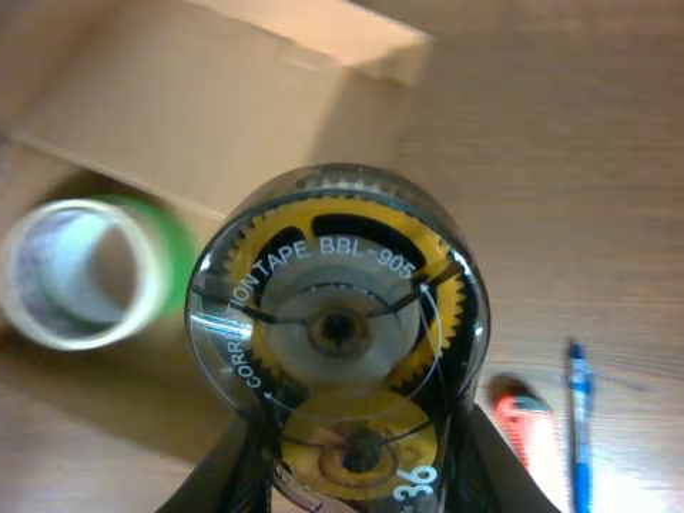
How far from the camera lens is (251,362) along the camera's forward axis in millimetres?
83

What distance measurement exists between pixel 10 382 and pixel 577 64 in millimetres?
493

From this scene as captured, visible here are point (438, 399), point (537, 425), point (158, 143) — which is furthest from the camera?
point (158, 143)

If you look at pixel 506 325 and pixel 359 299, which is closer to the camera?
pixel 359 299

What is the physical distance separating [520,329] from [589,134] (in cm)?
15.7

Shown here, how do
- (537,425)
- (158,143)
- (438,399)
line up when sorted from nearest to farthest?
(438,399), (537,425), (158,143)

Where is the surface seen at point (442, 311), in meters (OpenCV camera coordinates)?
(0.017, 0.009, 0.079)

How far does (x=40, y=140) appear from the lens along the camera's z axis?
0.360 metres

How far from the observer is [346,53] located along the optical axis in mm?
342

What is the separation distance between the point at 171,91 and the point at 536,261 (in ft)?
0.999

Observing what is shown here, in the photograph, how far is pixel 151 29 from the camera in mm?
356

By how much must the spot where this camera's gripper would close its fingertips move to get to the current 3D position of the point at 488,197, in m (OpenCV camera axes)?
(0.107, -0.079, 0.249)

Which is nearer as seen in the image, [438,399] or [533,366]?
[438,399]

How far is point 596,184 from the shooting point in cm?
34.1

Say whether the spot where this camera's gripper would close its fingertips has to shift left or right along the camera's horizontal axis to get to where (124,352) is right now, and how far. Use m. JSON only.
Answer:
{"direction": "left", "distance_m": 0.167}

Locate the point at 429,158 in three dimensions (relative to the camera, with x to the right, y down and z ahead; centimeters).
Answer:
(6.6, -7.3, 34.6)

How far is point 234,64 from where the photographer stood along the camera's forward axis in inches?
13.88

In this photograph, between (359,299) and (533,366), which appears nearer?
(359,299)

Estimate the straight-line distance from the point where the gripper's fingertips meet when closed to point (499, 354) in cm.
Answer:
27.6

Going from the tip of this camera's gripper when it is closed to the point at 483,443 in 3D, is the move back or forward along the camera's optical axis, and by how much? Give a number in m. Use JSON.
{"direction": "back", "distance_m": 0.023}

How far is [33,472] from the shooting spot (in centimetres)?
35.7

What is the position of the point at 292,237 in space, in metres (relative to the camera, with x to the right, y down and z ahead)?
(-0.008, -0.003, 0.081)

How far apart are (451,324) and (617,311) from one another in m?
0.323

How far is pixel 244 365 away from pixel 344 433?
21mm

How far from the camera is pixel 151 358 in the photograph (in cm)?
35.3

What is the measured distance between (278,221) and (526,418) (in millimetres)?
310

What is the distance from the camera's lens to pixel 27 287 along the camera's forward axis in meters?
0.297
